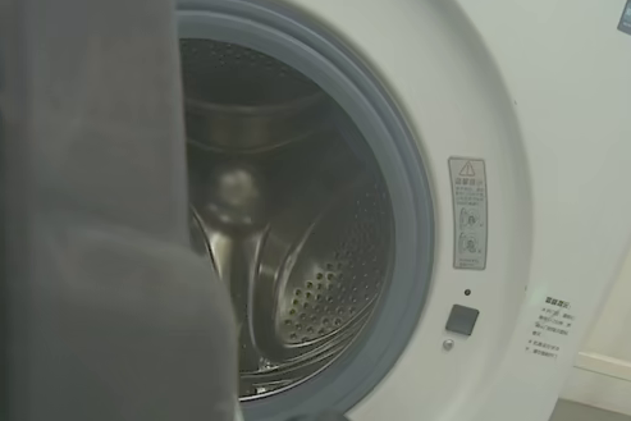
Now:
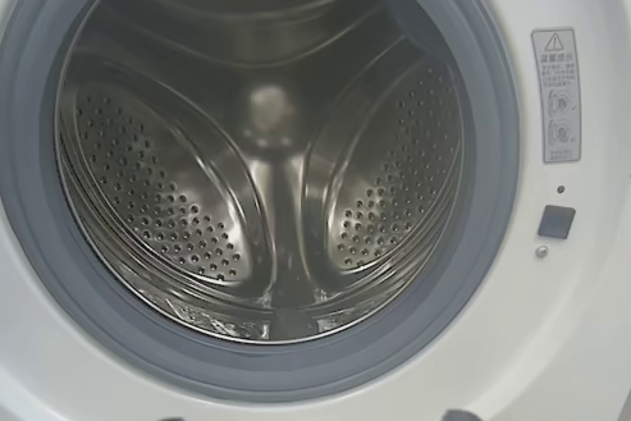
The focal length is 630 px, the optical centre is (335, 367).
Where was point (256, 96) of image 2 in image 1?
[227, 177]
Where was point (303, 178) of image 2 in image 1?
[259, 255]
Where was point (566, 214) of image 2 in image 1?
[471, 314]
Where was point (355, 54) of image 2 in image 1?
[318, 153]
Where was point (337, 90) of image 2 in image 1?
[299, 181]
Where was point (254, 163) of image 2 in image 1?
[215, 235]
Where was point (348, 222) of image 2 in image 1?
[297, 300]
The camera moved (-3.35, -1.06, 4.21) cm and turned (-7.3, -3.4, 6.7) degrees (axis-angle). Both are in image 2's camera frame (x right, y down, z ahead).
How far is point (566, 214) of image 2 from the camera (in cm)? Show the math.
In image 1: (471, 314)
Lens distortion: small
With the camera's turn undone = (471, 314) rotated by (7.3, 3.4, -6.7) degrees = (502, 212)
Parallax in x = 502 - 566 = -64 px
Pixels from centre = 502 - 335 = 167 px
Depth = (focal length × move right - pixels from centre × move ahead) / parallax = (630 × (-3.35) - 167 × 4.21) / (-64) = (-2110.5 - 703.07) / (-64) = -2813.57 / (-64) = 44.0 cm
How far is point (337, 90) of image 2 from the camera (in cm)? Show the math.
In image 1: (299, 181)
Lens distortion: small
With the camera's turn undone = (299, 181) rotated by (7.3, 3.4, -6.7) degrees = (308, 94)
Parallax in x = 308 - 337 = -29 px
Pixels from centre = 308 - 335 = -27 px
Depth = (focal length × move right - pixels from centre × move ahead) / parallax = (630 × (-3.35) - (-27) × 4.21) / (-29) = (-2110.5 - (-113.67)) / (-29) = -1996.83 / (-29) = 68.9 cm
